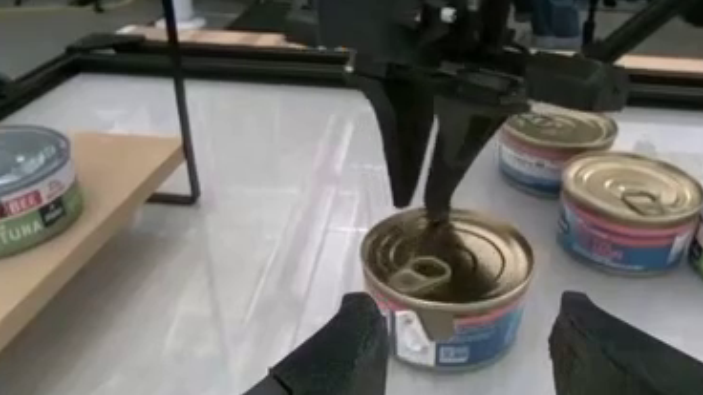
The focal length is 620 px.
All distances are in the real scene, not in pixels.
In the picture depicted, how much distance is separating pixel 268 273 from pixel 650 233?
8.71 inches

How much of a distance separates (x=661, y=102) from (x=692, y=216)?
293mm

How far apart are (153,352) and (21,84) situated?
392mm

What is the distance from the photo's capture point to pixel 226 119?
561 millimetres

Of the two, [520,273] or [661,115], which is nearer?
[520,273]

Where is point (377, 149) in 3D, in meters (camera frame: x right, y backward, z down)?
(0.022, -0.508, -0.039)

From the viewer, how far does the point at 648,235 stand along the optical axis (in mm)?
337

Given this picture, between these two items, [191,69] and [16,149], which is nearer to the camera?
[16,149]

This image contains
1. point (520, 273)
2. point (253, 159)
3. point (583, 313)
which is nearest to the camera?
point (583, 313)

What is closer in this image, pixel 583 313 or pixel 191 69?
pixel 583 313

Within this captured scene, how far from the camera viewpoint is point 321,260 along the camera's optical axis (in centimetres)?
37.8

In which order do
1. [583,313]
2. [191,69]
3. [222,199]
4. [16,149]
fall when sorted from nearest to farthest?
[583,313], [16,149], [222,199], [191,69]

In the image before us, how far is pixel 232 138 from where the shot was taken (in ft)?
1.737

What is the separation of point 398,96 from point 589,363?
257mm

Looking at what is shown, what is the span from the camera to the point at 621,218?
339mm

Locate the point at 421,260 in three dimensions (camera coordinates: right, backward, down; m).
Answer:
(0.034, -0.293, 0.030)

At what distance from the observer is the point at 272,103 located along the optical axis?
593 millimetres

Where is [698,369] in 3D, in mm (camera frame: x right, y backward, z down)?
(42, -70, 21)

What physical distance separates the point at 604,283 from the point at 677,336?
0.052 meters

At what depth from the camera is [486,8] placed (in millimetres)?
270

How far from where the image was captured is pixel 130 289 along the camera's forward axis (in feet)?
1.166

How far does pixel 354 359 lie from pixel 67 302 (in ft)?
1.019

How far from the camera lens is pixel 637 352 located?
76mm
